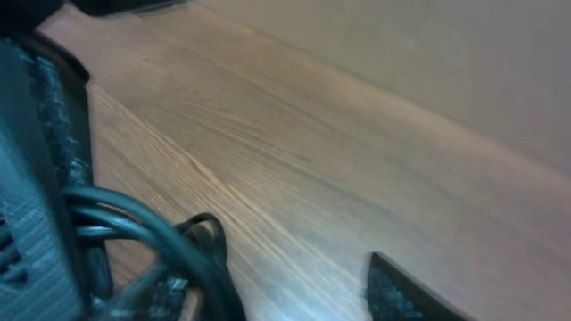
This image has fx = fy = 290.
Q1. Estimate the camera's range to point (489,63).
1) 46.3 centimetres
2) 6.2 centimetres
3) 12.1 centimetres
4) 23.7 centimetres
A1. 1) 46.3 centimetres

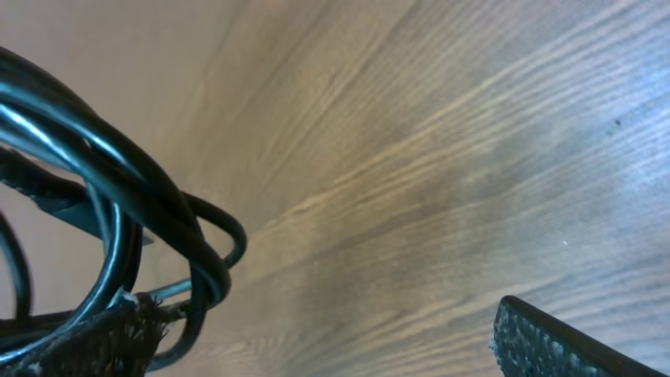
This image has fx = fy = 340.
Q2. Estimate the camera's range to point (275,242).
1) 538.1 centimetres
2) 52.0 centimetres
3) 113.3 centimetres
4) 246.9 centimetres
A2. 2) 52.0 centimetres

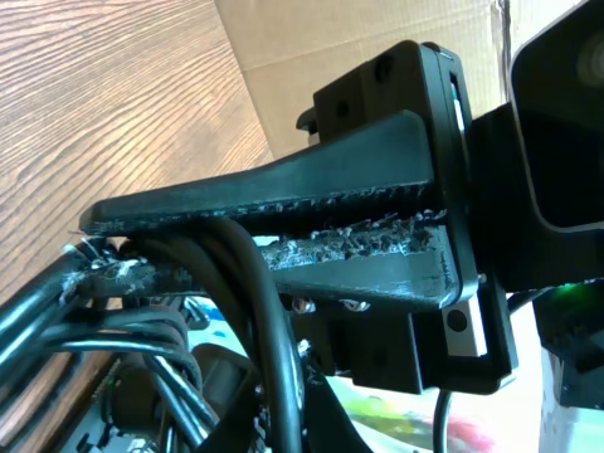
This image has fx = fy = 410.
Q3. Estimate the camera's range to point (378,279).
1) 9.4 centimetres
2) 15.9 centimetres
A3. 1) 9.4 centimetres

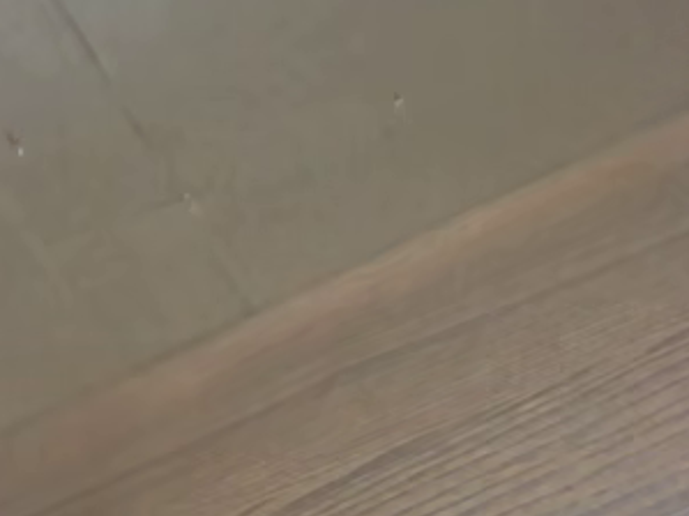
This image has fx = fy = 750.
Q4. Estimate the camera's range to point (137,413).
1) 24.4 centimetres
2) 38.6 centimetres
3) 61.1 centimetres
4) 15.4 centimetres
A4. 3) 61.1 centimetres

